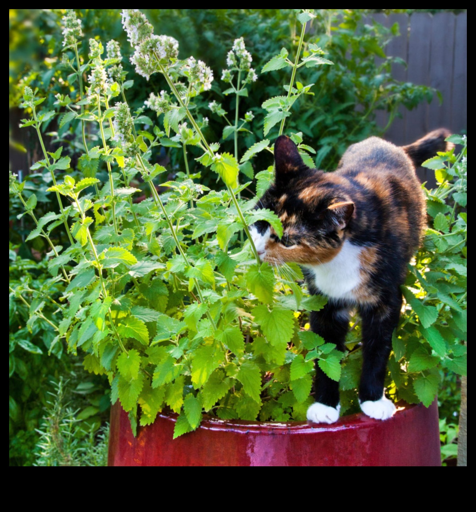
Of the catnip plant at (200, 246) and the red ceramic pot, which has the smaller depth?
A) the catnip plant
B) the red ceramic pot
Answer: B) the red ceramic pot
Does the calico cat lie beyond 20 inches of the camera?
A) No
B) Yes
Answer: B) Yes
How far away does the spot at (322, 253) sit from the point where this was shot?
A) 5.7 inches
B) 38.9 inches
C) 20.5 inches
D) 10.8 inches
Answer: B) 38.9 inches
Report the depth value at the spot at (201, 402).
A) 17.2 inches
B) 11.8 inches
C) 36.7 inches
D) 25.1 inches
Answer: C) 36.7 inches
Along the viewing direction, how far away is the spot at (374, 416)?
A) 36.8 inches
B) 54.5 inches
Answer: A) 36.8 inches
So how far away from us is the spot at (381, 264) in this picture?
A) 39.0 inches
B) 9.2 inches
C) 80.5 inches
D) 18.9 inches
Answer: A) 39.0 inches
